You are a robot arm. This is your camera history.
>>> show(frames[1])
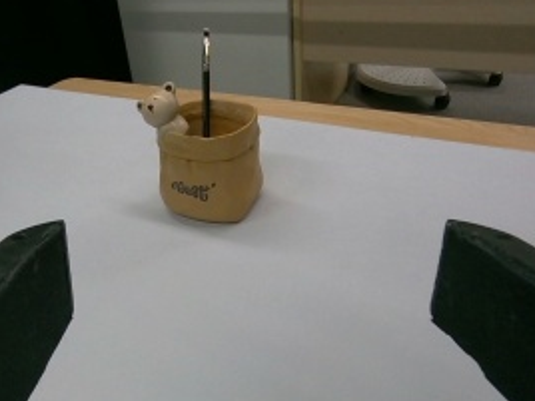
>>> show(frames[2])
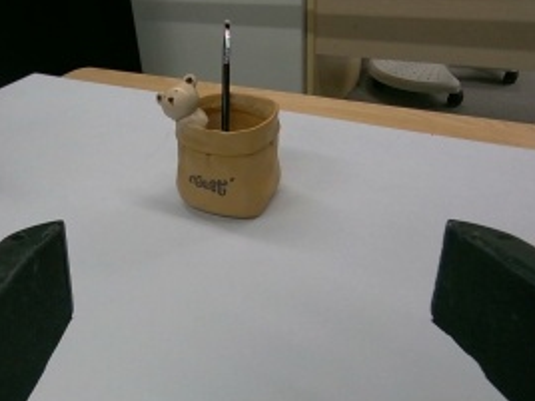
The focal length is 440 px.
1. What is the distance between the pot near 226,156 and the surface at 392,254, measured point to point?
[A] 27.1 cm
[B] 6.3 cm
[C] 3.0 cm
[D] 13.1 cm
D
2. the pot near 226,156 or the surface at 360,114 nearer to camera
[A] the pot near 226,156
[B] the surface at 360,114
A
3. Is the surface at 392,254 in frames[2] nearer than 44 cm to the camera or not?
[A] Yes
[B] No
A
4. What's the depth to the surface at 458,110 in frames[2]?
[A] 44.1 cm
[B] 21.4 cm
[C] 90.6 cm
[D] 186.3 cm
D
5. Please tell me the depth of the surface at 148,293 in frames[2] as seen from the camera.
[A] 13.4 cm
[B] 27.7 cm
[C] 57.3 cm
B
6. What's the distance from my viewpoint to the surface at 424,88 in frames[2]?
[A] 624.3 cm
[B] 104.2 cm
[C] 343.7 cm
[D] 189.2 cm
D
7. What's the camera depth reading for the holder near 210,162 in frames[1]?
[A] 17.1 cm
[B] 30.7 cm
B
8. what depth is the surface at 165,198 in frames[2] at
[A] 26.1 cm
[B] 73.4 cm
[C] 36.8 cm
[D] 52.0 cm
C
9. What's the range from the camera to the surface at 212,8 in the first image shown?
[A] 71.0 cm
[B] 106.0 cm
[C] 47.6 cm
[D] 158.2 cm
D
